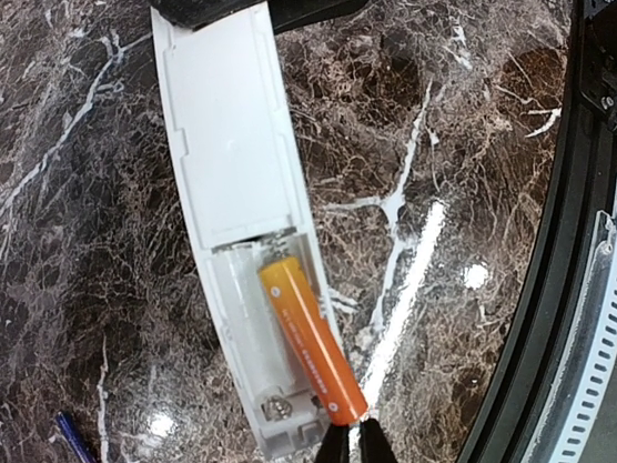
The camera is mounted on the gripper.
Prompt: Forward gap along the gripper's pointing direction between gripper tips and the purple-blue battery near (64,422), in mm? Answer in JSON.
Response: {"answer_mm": 44}

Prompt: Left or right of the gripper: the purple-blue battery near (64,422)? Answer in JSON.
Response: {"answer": "left"}

